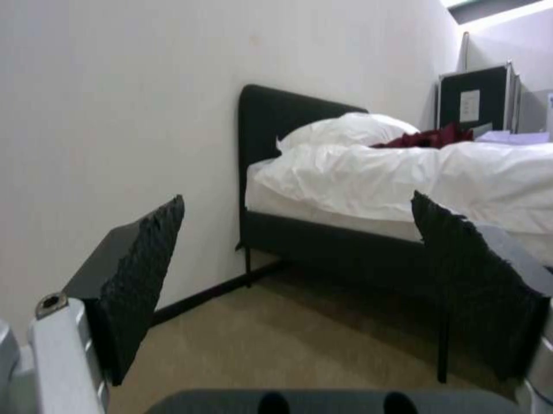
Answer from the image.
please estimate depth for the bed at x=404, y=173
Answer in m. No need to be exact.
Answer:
It's 0.92 m away.
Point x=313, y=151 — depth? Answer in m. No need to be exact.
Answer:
I'd say 1.24 m.
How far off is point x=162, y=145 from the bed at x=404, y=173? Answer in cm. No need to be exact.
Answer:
roughly 97 cm
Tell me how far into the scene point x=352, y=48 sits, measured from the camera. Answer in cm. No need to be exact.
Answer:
Estimated at 226 cm.
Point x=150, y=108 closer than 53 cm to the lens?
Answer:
nope
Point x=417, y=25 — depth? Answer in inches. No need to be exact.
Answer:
Roughly 128 in.
